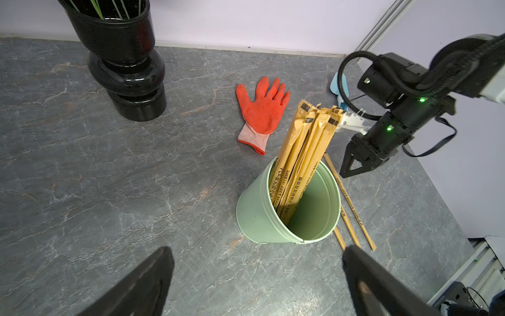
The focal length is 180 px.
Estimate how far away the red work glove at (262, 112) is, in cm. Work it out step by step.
Real size ≈ 10.9 cm
Edge pixels: (238, 102), (279, 120)
Apparent size = √((279 - 238)² + (120 - 102)²) = 45 px
Depth = focal length × real size / apparent size = 180 × 10.9 / 45 = 43.6 cm
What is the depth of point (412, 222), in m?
0.466
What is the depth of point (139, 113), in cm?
32.6
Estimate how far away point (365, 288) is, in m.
0.079
